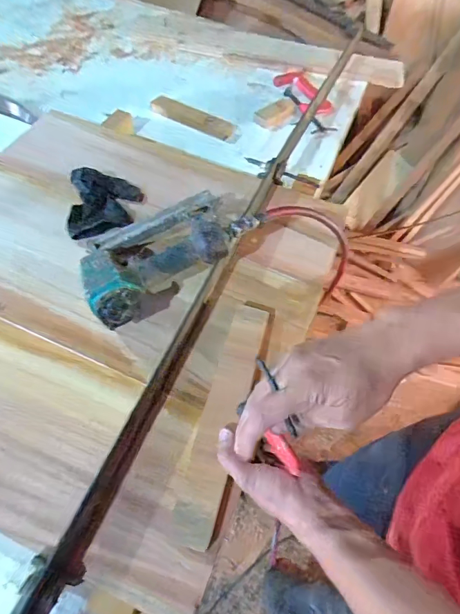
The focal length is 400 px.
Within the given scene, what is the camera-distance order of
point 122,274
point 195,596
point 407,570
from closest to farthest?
point 407,570 → point 195,596 → point 122,274

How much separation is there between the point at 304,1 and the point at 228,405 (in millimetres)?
1870

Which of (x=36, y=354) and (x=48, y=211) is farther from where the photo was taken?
(x=48, y=211)

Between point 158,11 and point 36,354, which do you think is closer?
point 36,354

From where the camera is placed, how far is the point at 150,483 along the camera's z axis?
44.9cm

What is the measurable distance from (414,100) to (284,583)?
73.86 inches

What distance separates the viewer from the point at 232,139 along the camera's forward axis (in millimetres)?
886

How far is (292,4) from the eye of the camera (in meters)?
1.653

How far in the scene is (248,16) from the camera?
5.485 ft

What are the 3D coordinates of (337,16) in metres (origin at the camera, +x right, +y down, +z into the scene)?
(0.442, -1.195, 1.630)

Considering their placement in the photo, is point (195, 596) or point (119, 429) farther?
point (119, 429)

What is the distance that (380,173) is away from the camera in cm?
187.9

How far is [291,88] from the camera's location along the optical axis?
991 mm

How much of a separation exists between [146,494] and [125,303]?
0.726 feet

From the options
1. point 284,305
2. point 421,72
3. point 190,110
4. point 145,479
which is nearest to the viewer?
point 145,479

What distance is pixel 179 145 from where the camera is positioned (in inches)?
33.49

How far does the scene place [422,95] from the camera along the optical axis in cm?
172.9

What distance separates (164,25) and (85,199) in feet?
2.390

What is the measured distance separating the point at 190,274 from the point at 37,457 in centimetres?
31.2

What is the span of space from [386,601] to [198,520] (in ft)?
0.609

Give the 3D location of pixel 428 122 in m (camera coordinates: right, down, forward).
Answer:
(0.895, -0.830, 1.786)

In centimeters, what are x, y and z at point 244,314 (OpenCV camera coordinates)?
(2.0, 1.1, 54.2)

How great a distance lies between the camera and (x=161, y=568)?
40.5 cm
